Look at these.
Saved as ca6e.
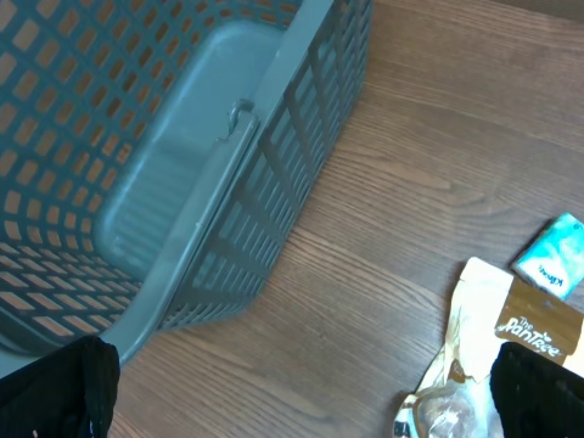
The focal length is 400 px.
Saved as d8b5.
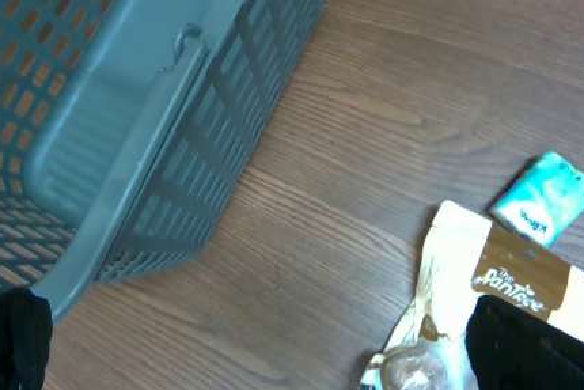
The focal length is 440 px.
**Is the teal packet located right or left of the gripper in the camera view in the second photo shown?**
right

